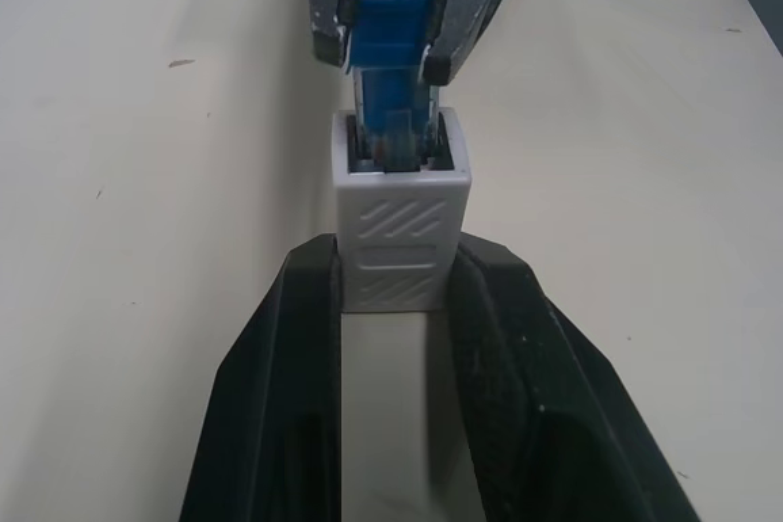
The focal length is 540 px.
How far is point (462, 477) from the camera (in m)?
0.08
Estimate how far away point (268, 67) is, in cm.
14.7
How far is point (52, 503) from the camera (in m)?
0.08
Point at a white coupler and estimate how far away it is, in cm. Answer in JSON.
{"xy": [397, 228], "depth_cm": 8.2}
